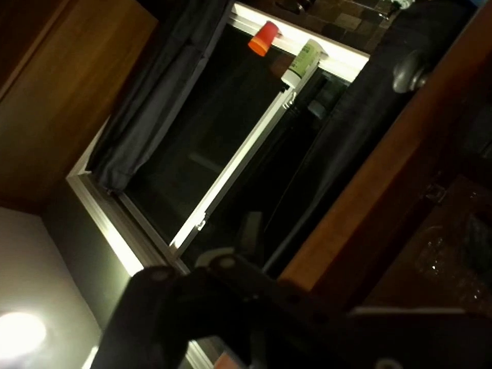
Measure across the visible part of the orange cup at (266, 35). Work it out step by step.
Actual size ≈ 13.5 cm
Endpoints: (253, 52), (275, 25)
Size in the image = sqrt((275 - 253)^2 + (52 - 25)^2) = 35 px
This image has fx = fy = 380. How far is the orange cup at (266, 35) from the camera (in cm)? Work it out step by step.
Distance from the camera = focal length * actual size / size in the image = 380 * 13.5 / 35 = 146.6 cm
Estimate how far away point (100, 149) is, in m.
1.700
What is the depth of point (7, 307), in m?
1.261
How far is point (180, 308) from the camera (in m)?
0.109
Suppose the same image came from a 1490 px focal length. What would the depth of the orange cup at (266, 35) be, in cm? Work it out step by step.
Distance from the camera = focal length * actual size / size in the image = 1490 * 13.5 / 35 = 574.7 cm
